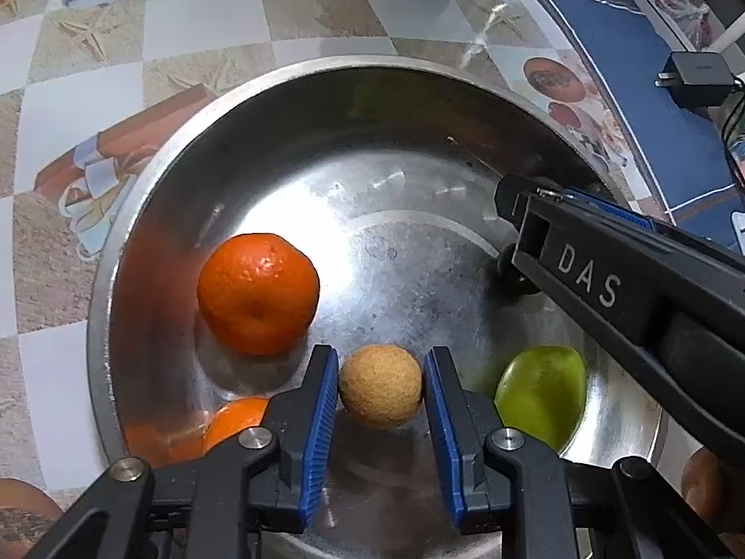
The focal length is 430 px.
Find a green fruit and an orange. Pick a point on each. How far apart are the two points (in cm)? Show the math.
Green fruit: pixel (543, 384), depth ≈ 13.9 cm
Orange: pixel (258, 287), depth ≈ 12.2 cm
Offset across the image ≈ 10.2 cm
Depth offset = 13.9 - 12.2 = 1.7 cm
Total distance = √(offset across the image² + depth offset²) = √(10.2² + 1.7²) = 10.3 cm
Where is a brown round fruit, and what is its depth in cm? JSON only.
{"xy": [381, 378], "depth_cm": 11.3}
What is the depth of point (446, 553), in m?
0.136
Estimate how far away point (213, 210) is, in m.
0.151
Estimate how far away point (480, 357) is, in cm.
17.1
